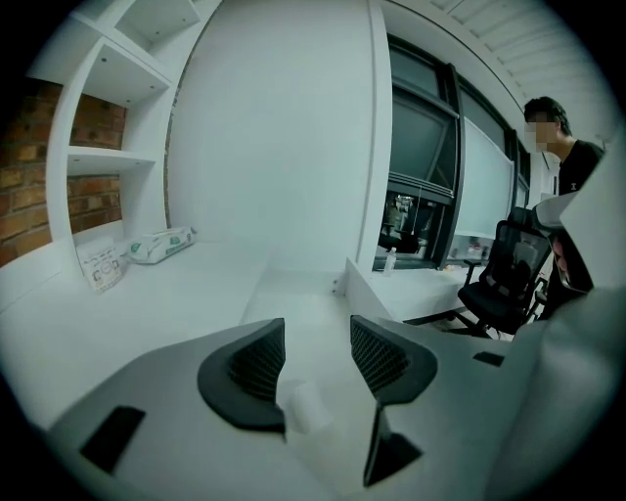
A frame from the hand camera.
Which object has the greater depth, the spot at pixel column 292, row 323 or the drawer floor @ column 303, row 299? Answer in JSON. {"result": "drawer floor @ column 303, row 299"}
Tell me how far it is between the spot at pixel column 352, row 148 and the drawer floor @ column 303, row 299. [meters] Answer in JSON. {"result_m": 0.661}
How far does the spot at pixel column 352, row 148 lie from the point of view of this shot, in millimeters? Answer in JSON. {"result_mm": 584}
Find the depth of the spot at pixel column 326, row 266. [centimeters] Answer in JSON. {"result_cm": 76.6}
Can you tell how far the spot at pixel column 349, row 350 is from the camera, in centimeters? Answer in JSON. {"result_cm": 25.9}
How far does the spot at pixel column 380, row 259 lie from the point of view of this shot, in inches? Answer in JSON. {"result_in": 45.7}
